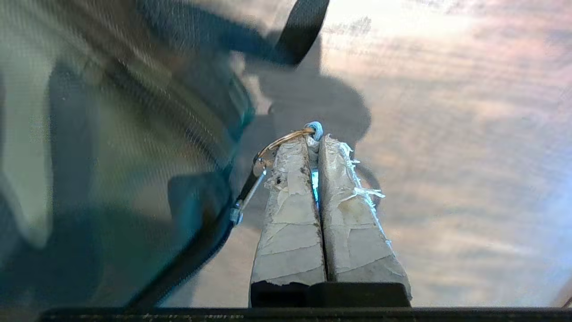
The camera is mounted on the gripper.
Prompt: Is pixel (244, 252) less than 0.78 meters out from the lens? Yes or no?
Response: Yes

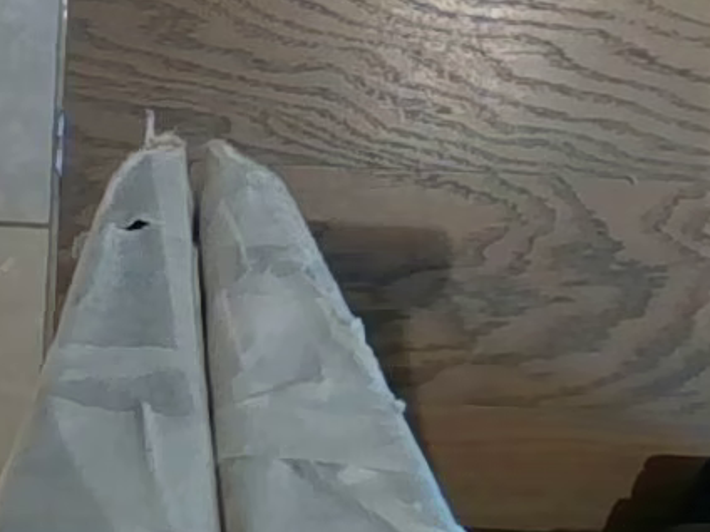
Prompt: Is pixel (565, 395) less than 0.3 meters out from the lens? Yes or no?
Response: No

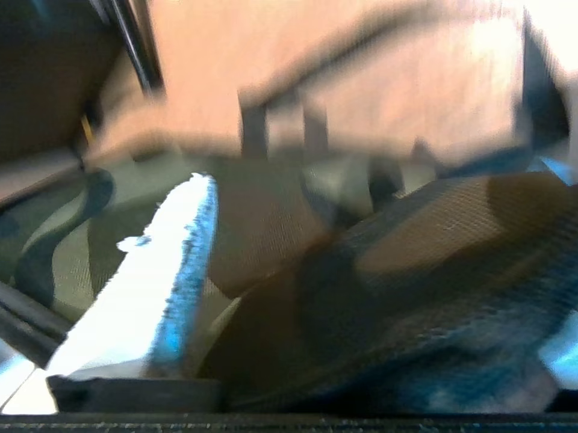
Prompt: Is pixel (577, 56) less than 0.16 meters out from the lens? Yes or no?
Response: No

